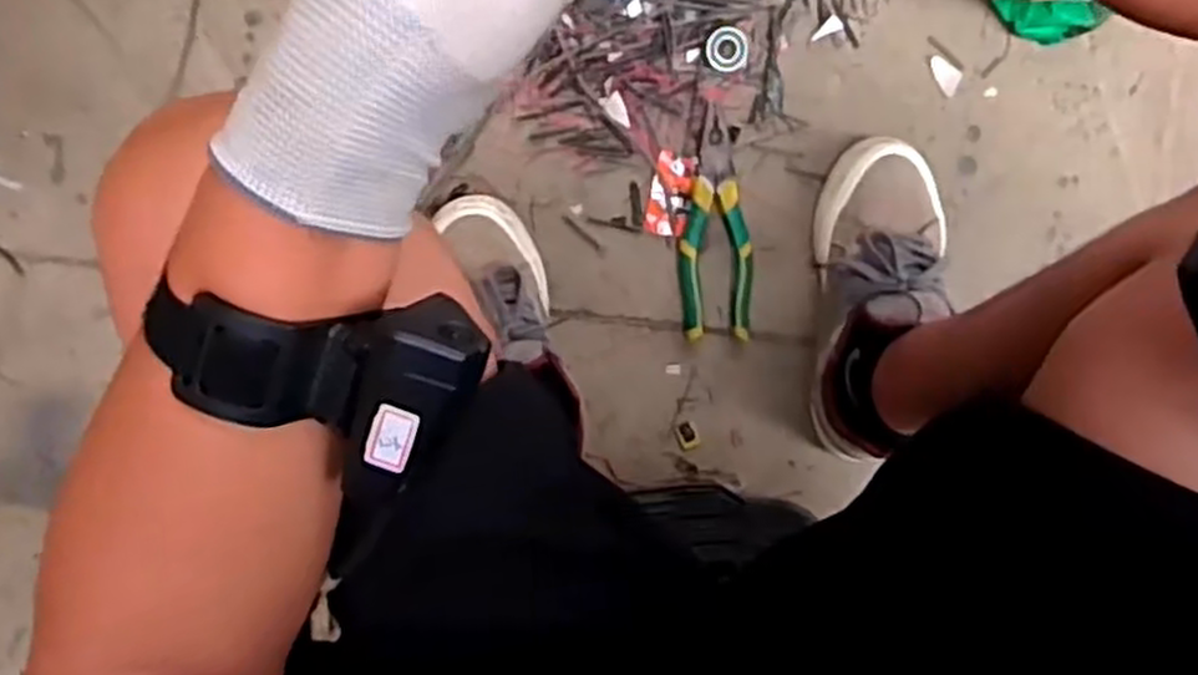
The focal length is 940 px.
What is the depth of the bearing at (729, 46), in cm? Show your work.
Edges: (726, 25), (726, 73)
True span across the view ≈ 4.0 cm
Span in the image = 73 - 25 = 48 px
Depth = focal length × true span / span in the image = 940 × 4.0 / 48 = 78.3 cm
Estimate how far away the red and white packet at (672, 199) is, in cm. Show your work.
Edges: (681, 156), (660, 236)
True span across the view ≈ 7.1 cm
Span in the image = √((681 - 660)² + (236 - 156)²) = 83 px
Depth = focal length × true span / span in the image = 940 × 7.1 / 83 = 80.4 cm
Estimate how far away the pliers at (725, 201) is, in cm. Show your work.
Edges: (703, 115), (703, 332)
True span across the view ≈ 18.6 cm
Span in the image = 332 - 115 = 217 px
Depth = focal length × true span / span in the image = 940 × 18.6 / 217 = 80.6 cm
